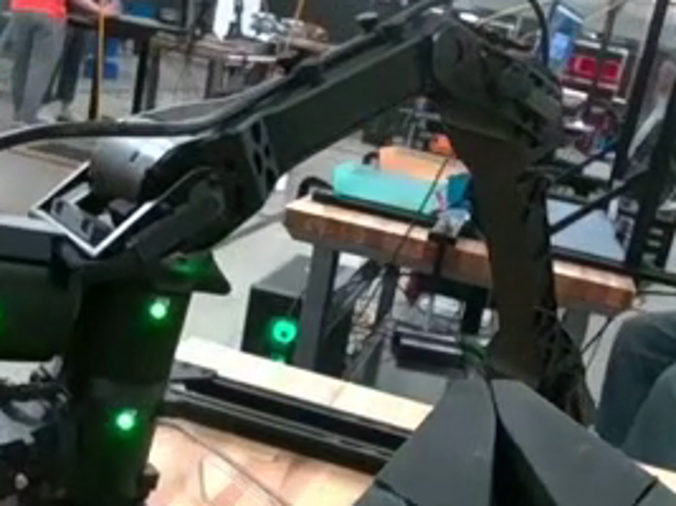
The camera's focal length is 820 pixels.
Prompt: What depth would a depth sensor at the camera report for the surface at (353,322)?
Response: 8.9 feet

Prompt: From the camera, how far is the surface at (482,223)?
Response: 2.0 feet

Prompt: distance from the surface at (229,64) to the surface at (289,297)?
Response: 11.7 feet

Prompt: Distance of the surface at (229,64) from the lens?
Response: 18.4 feet

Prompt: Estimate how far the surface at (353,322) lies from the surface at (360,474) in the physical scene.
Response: 6.4 feet

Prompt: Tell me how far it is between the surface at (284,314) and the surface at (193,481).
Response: 5.4 feet

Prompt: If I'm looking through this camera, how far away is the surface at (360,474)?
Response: 2.5 feet

